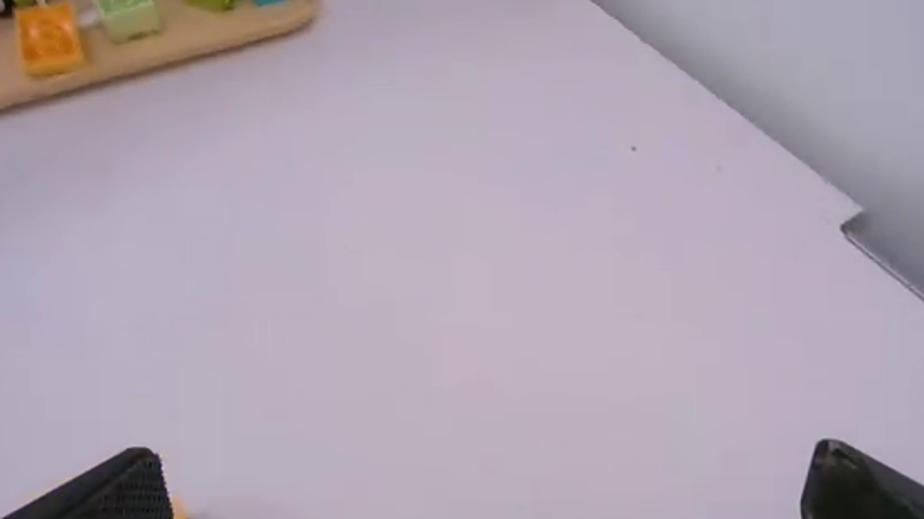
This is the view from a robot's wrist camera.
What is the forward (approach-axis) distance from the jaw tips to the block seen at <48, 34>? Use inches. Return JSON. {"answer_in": 13.5}
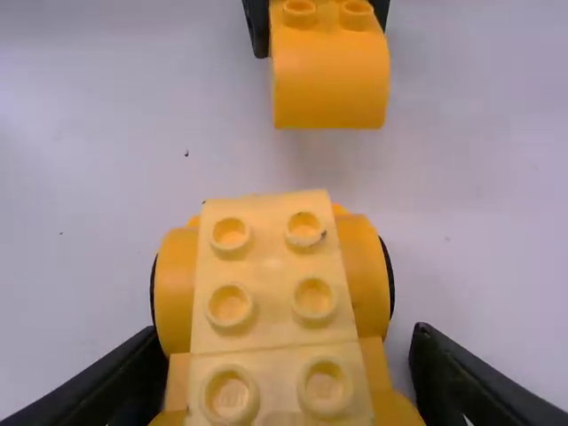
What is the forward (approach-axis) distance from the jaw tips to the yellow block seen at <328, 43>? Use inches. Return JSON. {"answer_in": 1.3}
